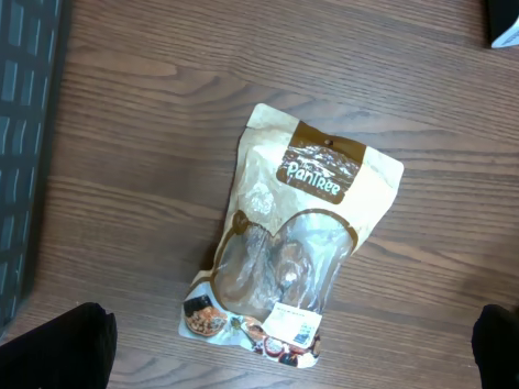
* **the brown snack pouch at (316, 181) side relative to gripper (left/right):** right
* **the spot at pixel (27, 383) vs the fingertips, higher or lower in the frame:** lower
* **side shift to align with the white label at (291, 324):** right 1 cm
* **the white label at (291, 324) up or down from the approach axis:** down
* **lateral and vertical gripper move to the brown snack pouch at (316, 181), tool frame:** right 3 cm, down 6 cm
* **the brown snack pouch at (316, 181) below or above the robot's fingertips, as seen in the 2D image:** above
